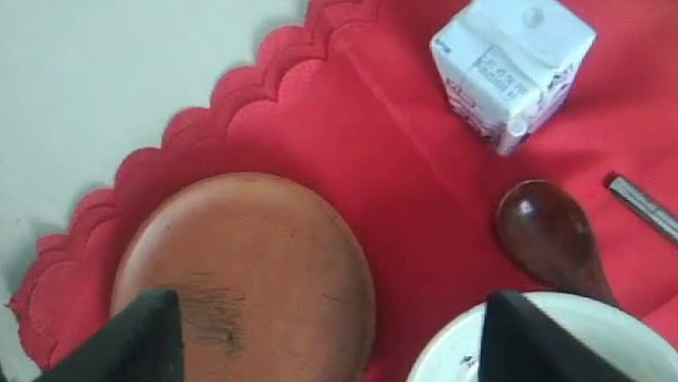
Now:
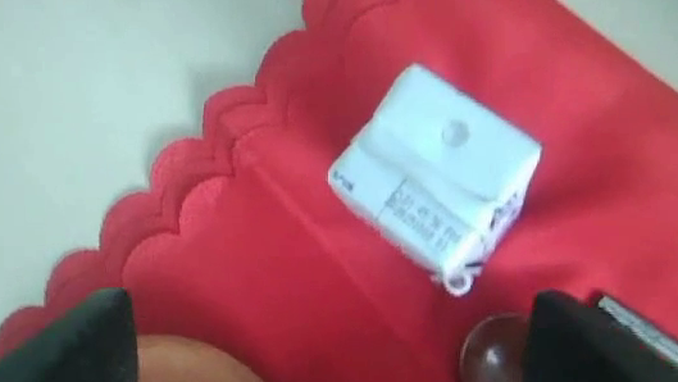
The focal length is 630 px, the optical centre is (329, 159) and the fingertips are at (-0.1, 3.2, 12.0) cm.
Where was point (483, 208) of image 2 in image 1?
[547, 72]
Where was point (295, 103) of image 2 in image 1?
[386, 4]
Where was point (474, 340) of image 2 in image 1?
[511, 195]
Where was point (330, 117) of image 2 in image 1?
[414, 18]
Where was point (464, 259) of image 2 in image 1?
[525, 110]
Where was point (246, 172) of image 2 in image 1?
[338, 57]
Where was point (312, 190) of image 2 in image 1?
[392, 75]
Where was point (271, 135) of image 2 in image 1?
[363, 28]
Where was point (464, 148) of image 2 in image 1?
[537, 29]
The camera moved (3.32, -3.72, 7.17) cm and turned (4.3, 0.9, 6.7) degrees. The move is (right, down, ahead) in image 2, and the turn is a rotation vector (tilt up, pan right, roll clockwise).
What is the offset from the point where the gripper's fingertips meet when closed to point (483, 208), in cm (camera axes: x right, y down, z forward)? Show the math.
In image 1: (547, 72)
Lens distortion: small
Without the rotation = (547, 72) rotated by (-4.3, -0.9, -6.7) degrees = (525, 96)
Parallax in y = 96 - 208 = -112 px
Pixels from centre = 96 - 159 = -63 px
Depth = (focal length × move down - pixels from centre × move ahead) / parallax = (630 × (-3.72) - (-63) × 7.17) / (-112) = (-2343.6 - (-451.71)) / (-112) = -1891.89 / (-112) = 16.9 cm
Right of the camera = (x - centre x) × depth / focal length = (483 - 329) × 16.9 / 630 = 4.1 cm
Down from the camera = (y - centre y) × depth / focal length = (208 - 159) × 16.9 / 630 = 1.3 cm
Offset = (right, down, depth) - fingertips = (4.1, 1.3, 16.9) - (-0.1, 3.2, 12.0) = (4.2, -1.9, 4.9) cm
Between the fingers? no
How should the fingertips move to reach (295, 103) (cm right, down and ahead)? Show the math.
In image 1: (386, 4)
Lens distortion: small
Without the rotation = (386, 4) rotated by (-4.3, -0.9, -6.7) degrees = (360, 48)
Parallax in x = 360 - 295 = 65 px
Pixels from centre = 360 - 329 = 31 px
Depth = (focal length × move right - pixels from centre × move ahead) / parallax = (630 × 3.32 - 31 × 7.17) / 65 = (2091.6 - 222.27) / 65 = 1869.33 / 65 = 28.8 cm
Right of the camera = (x - centre x) × depth / focal length = (295 - 329) × 28.8 / 630 = -1.6 cm
Down from the camera = (y - centre y) × depth / focal length = (103 - 159) × 28.8 / 630 = -2.6 cm
Offset = (right, down, depth) - fingertips = (-1.6, -2.6, 28.8) - (-0.1, 3.2, 12.0) = (-1.5, -5.8, 16.8) cm
Between the fingers? no
